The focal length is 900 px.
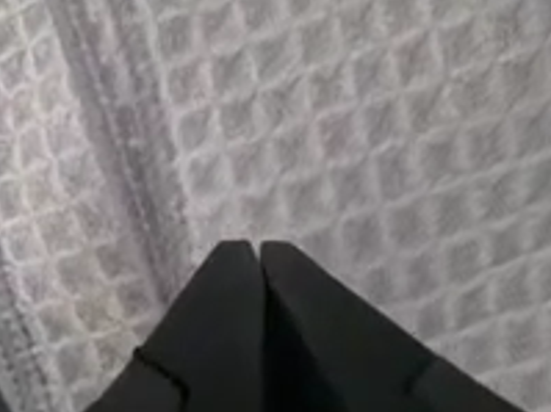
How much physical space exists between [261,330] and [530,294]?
0.230ft

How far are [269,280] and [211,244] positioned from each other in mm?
51

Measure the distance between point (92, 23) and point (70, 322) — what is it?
0.052 meters

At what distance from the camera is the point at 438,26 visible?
0.136 metres

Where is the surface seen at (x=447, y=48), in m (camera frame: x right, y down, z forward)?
(0.025, -0.024, 0.136)

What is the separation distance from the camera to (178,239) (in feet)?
0.481

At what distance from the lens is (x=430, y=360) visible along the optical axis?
0.077m

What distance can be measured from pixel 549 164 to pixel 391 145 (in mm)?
23

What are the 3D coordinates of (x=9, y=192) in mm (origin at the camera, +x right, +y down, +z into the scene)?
(-48, -2, 157)

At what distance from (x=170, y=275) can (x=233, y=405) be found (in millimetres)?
82

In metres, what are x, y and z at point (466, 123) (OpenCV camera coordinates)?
(0.028, -0.013, 0.138)

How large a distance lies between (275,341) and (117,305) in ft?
0.229

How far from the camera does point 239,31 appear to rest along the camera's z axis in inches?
5.46

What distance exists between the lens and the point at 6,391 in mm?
166

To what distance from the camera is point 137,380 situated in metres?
0.071

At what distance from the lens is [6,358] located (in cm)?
16.3

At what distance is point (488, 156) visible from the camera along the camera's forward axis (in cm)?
13.8

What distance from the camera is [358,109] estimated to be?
139 millimetres
